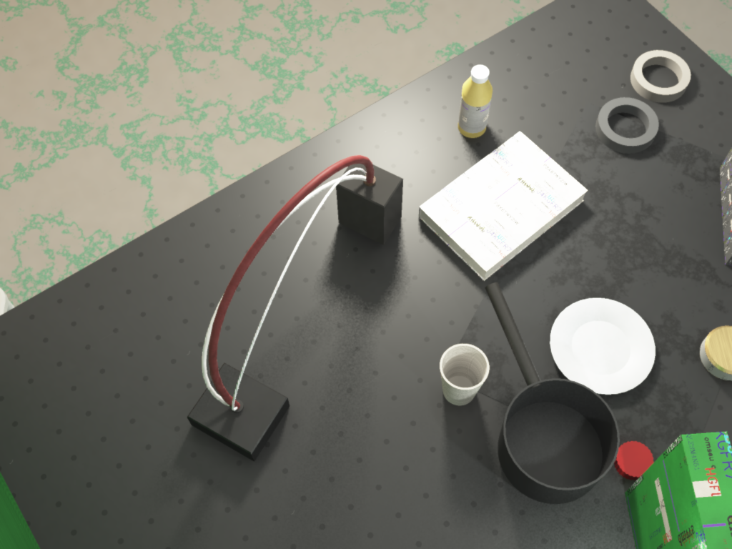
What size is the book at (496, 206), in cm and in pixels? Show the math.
Real size ≈ 24.9 cm
Edge pixels: (449, 246), (553, 161)
Size in pixels = √((553 - 449)² + (246 - 161)²) = 134 px
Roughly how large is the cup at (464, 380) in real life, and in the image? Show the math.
Real size ≈ 9.8 cm
Edge pixels: (464, 344), (464, 404)
Size in pixels = 404 - 344 = 60 px
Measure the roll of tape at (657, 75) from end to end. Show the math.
Real size ≈ 10.6 cm
Edge pixels: (633, 65), (686, 87)
Size in pixels = √((686 - 633)² + (87 - 65)²) = 57 px
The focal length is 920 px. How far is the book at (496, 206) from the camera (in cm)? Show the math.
Distance from the camera = focal length · real size / size in pixels = 920 · 24.9 / 134 = 171.0 cm
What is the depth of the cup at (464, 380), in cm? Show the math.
Distance from the camera = focal length · real size / size in pixels = 920 · 9.8 / 60 = 150.3 cm
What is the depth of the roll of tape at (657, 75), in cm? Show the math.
Distance from the camera = focal length · real size / size in pixels = 920 · 10.6 / 57 = 171.1 cm
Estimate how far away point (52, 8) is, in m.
3.097
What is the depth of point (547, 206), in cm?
160.6
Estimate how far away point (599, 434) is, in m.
1.441
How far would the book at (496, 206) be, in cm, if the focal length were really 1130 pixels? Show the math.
Distance from the camera = focal length · real size / size in pixels = 1130 · 24.9 / 134 = 210.0 cm
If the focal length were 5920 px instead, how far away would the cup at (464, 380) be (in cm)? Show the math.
Distance from the camera = focal length · real size / size in pixels = 5920 · 9.8 / 60 = 966.9 cm
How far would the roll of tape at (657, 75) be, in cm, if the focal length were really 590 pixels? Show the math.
Distance from the camera = focal length · real size / size in pixels = 590 · 10.6 / 57 = 109.7 cm
